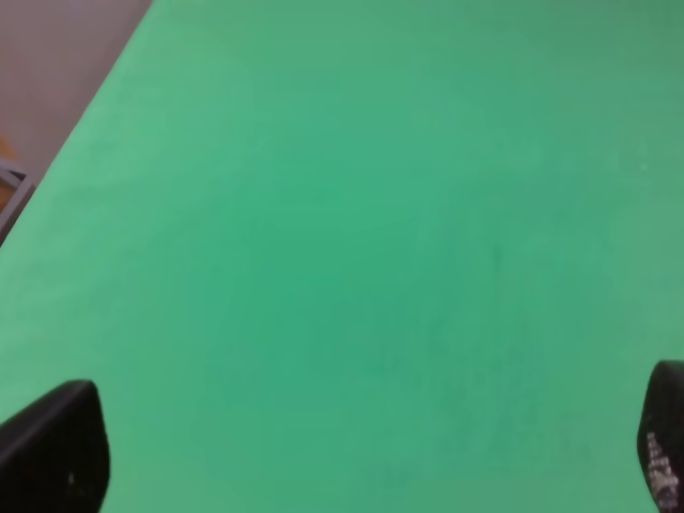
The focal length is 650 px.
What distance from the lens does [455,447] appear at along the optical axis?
347 mm

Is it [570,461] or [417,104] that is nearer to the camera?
[570,461]

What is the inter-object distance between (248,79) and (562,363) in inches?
11.75

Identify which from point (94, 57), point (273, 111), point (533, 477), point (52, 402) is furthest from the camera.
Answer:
point (94, 57)

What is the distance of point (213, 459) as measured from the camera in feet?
1.119

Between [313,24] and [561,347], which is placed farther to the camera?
[313,24]

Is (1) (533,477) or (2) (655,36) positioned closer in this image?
(1) (533,477)

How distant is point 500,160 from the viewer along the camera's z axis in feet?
1.488

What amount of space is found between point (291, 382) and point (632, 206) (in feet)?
0.831

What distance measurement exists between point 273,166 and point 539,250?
18.5cm

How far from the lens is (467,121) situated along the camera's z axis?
0.473 m

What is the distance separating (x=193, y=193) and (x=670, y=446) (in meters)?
0.368

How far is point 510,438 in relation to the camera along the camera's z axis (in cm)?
35.0

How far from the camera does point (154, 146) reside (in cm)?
45.1

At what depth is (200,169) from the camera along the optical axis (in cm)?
44.3

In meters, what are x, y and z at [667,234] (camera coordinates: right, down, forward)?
(0.210, -0.012, 0.423)

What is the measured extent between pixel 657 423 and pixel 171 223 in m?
0.353

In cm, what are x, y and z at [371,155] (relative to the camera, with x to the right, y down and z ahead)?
(2.2, -6.8, 45.4)

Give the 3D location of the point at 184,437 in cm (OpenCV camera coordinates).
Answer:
(-8.3, 9.8, 34.7)

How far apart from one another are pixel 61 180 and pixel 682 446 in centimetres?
41.7

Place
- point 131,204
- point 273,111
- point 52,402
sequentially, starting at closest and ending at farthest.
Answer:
1. point 52,402
2. point 131,204
3. point 273,111

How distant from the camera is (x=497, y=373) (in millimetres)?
370

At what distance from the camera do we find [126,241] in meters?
0.410
